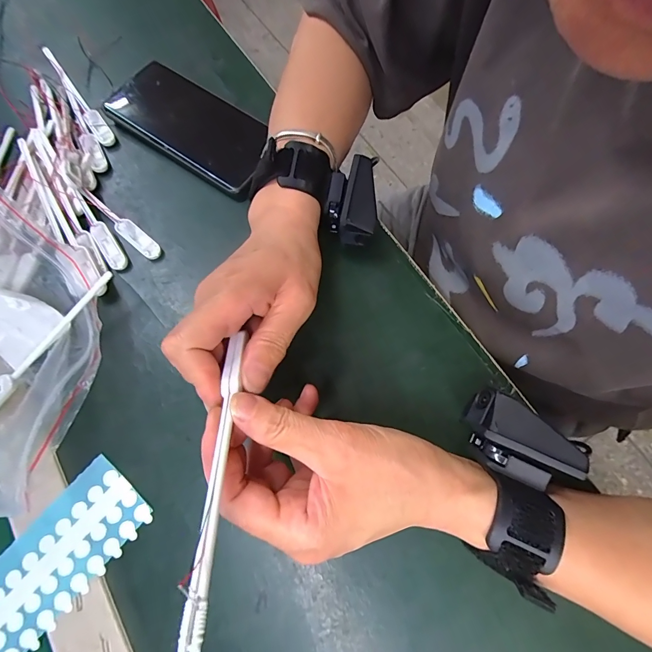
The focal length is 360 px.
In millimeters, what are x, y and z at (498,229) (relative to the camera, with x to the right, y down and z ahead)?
(125, -70, 261)

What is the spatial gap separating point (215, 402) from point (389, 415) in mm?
126

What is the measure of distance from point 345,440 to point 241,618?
0.496 feet

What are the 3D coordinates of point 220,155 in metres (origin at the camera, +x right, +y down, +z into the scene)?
(-0.093, -0.150, 0.317)

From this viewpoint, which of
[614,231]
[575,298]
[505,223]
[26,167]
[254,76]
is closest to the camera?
[614,231]

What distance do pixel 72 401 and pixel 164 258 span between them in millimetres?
131

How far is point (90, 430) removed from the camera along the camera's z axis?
0.848 feet

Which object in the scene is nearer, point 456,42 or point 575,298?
point 575,298

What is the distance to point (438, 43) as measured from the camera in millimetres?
276

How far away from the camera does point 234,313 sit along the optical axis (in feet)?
0.626

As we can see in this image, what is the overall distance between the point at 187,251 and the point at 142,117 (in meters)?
0.133

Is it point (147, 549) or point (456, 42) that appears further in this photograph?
point (456, 42)

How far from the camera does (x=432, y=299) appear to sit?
0.285 metres

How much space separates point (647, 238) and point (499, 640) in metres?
0.247

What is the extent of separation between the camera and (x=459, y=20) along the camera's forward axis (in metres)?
0.253

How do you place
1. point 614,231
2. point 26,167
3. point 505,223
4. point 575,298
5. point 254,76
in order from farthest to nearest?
point 254,76
point 26,167
point 505,223
point 575,298
point 614,231

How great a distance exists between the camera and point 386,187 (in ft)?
3.828

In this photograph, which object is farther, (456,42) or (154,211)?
(154,211)

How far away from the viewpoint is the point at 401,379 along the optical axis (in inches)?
10.50

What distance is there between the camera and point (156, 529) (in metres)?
0.240

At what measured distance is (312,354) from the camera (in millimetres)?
272

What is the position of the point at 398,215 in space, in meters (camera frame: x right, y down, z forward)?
(0.099, -0.151, 0.494)

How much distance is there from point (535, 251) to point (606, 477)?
96.1 centimetres
